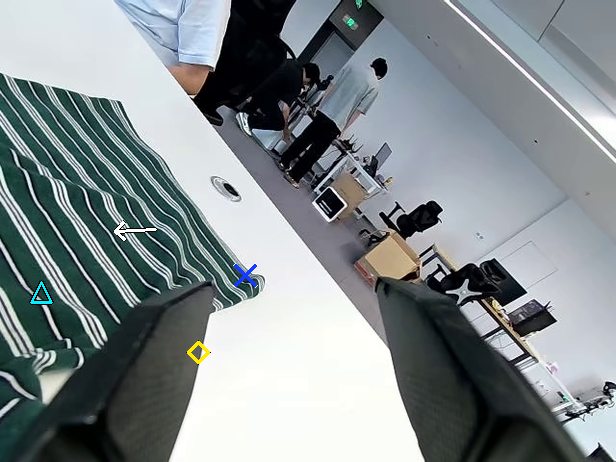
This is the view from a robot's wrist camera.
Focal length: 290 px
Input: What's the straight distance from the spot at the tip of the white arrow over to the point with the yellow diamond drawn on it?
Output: 21 centimetres.
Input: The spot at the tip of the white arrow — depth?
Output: 25 centimetres.
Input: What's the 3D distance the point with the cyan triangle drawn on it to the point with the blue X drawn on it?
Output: 19 centimetres.
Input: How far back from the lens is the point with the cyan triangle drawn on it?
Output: 18 centimetres.
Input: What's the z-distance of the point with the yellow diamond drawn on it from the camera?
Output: 9 centimetres.
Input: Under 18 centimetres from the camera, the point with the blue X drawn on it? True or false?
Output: False.
